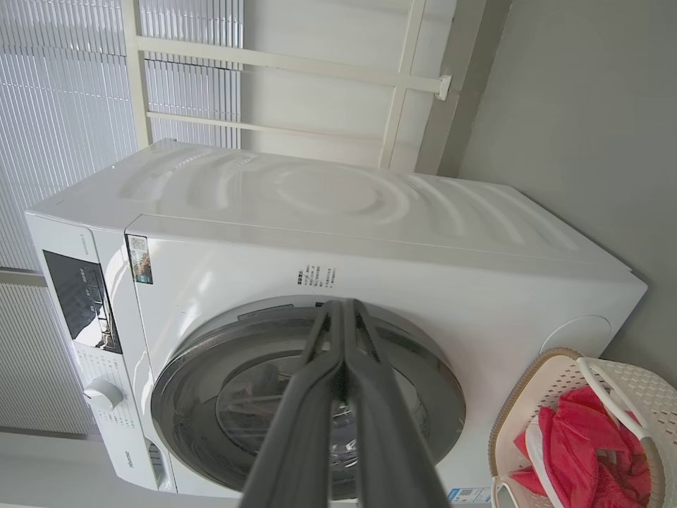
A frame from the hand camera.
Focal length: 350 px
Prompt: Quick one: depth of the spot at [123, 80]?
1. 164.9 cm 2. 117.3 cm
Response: 2

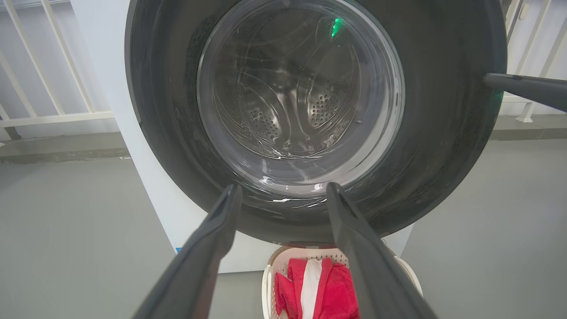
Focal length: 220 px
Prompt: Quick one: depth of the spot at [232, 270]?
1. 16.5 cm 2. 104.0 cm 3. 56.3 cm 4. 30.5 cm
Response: 3

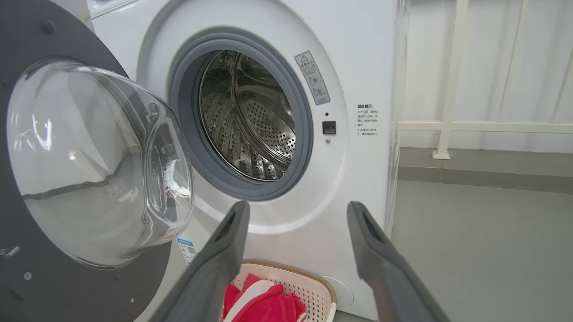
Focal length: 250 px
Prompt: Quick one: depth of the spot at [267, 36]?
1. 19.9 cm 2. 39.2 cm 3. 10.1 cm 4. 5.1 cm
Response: 2

